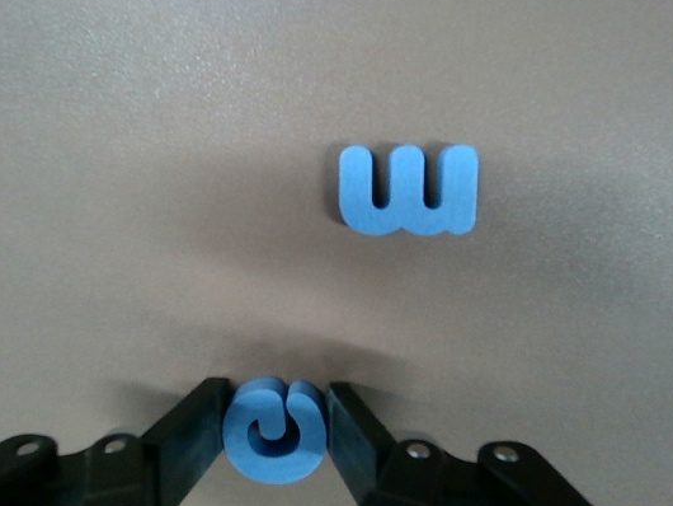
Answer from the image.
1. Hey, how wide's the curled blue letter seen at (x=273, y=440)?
Approximately 1.2 in
